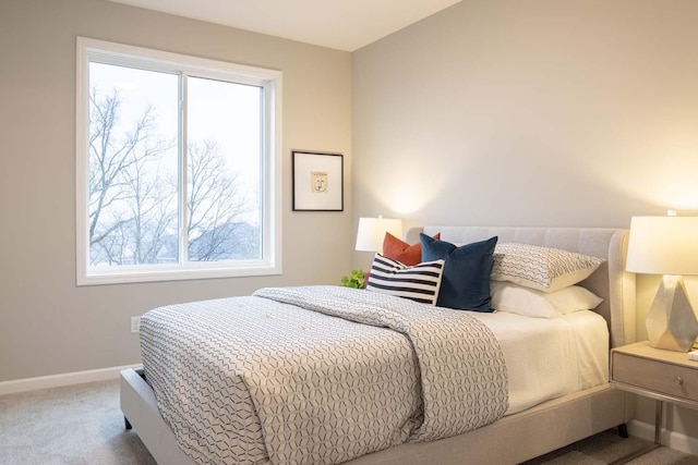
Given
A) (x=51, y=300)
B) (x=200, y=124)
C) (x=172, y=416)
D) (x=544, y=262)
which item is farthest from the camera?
(x=200, y=124)

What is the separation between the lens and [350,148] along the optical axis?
4.84 metres

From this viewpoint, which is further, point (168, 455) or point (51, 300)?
point (51, 300)

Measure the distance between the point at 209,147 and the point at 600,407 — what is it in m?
3.28

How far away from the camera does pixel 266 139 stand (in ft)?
14.7

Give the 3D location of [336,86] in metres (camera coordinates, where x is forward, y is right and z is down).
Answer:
(4.73, -0.11, -1.31)

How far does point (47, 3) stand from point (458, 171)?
2.97 metres

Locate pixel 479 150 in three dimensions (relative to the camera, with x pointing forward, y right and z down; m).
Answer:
(3.57, 0.88, -0.55)

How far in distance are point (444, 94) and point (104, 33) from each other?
243 cm

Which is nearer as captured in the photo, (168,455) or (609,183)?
(168,455)

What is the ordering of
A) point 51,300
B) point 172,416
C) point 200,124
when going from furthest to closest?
point 200,124 → point 51,300 → point 172,416

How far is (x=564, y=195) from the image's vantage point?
3.02m

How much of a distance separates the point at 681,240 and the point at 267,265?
310cm

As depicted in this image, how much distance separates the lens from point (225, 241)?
435cm

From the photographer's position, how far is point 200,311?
2521 millimetres

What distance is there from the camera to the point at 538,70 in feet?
10.4

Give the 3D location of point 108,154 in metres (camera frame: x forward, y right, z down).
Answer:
(3.84, -1.75, -0.57)

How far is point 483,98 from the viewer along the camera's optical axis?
139 inches

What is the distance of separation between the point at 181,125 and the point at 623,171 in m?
3.09

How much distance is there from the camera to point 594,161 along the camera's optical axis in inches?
113

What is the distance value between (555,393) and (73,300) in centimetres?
309

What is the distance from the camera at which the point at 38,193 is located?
11.4 ft

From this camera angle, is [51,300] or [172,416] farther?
[51,300]
